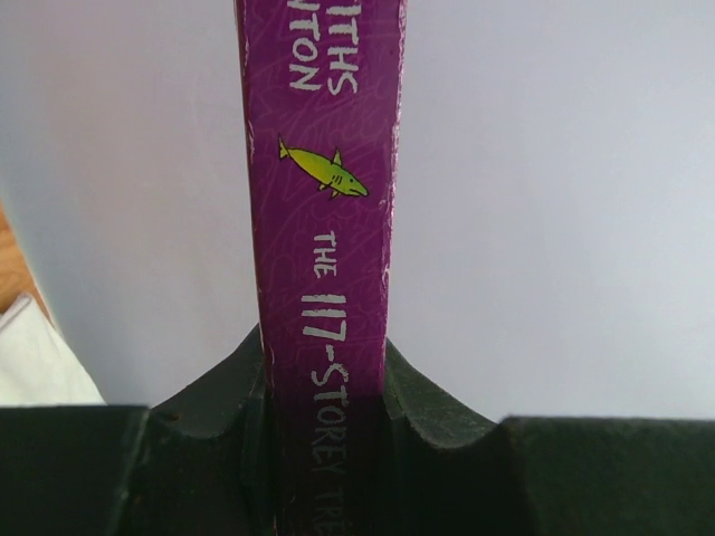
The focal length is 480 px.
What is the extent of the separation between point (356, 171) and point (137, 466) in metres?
0.06

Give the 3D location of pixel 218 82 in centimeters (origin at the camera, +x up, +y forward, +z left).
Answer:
(22.6, 57.7, 16.9)

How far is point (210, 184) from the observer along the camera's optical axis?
0.61 meters

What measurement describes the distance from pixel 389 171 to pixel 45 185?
0.66m

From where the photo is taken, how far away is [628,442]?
1.35 inches

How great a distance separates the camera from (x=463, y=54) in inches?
22.75

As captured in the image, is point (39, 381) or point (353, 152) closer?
point (353, 152)

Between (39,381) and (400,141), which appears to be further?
(400,141)

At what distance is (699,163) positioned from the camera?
628 millimetres

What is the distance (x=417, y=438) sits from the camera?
6.8 cm

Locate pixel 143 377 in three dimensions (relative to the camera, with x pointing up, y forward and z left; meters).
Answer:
(-0.158, 0.672, 0.307)

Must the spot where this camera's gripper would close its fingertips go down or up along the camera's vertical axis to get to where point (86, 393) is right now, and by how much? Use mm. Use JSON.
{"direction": "down", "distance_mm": 131}

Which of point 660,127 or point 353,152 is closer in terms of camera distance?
point 353,152

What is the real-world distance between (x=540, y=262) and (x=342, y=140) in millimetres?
624

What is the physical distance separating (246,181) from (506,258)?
0.35 metres

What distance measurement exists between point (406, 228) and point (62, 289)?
470mm

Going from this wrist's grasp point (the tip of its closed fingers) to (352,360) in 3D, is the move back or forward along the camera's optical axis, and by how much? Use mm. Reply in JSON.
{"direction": "back", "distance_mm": 57}

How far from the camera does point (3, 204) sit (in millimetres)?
581

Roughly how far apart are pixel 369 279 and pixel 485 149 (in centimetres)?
56.5

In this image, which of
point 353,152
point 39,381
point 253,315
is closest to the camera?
point 353,152

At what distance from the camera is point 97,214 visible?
0.61 metres

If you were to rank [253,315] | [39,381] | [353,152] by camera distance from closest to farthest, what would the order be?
[353,152] < [39,381] < [253,315]

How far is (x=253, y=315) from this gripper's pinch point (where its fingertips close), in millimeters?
527

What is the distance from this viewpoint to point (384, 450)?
96mm

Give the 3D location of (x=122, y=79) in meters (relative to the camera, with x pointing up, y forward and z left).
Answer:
(0.229, 0.570, 0.286)

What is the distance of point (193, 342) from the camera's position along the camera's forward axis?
26.05 inches

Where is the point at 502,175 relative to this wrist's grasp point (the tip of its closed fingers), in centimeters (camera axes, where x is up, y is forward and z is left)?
(13.6, 47.0, -19.0)
